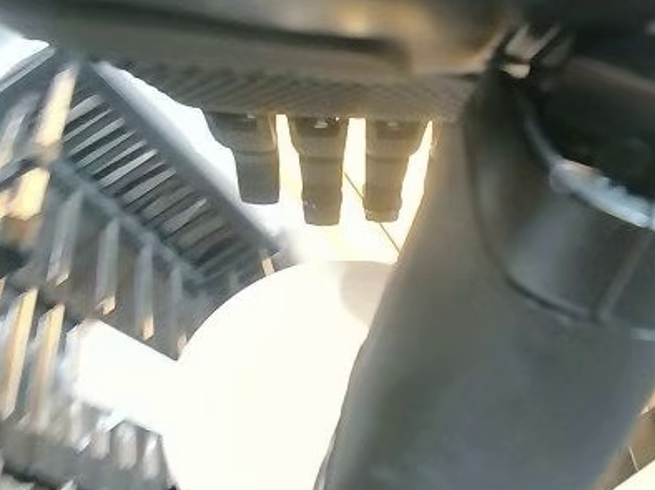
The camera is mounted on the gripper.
Camera distance of the point at (489,396)?
A: 0.030 m
B: 0.062 m
B
How much more remote from the camera is the point at (218,98) than the point at (574,374)?
A: 0.023 m
B: 0.011 m
A
Distance from camera to the point at (592,203): does it exceed 0.02 m?
A: No
B: Yes
B
